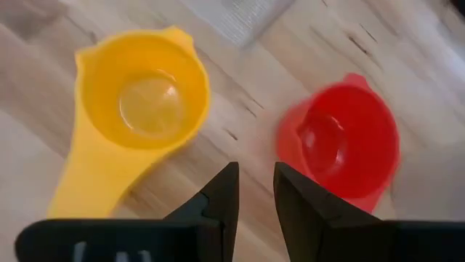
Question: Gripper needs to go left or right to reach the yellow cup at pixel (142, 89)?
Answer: left

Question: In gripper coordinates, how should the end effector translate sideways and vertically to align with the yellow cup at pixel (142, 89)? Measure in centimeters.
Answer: 8.1 to the left and 2.3 up

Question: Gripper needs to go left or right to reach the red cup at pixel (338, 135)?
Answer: right

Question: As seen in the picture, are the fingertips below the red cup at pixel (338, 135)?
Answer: yes

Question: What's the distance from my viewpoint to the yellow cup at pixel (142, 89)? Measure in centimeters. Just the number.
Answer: 17.9

